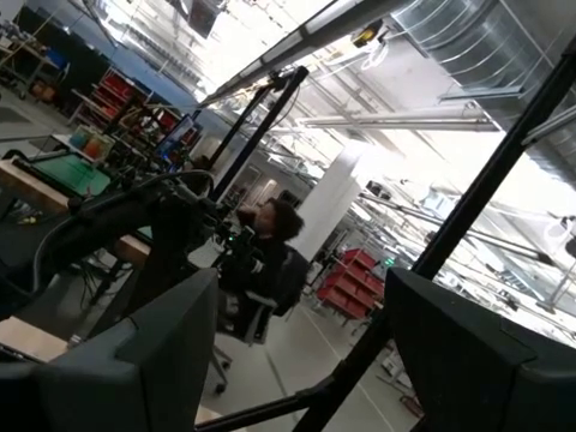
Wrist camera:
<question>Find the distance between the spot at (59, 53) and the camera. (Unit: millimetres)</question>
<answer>approximately 5066 mm</answer>
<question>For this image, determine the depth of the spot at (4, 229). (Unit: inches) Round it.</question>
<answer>approximately 13 in</answer>
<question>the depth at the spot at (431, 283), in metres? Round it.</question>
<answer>approximately 0.09 m</answer>
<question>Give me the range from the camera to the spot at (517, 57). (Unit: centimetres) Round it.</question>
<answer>approximately 229 cm</answer>
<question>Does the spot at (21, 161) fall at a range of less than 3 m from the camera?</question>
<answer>yes</answer>
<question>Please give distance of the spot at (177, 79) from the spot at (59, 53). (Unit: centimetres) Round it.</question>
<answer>approximately 162 cm</answer>
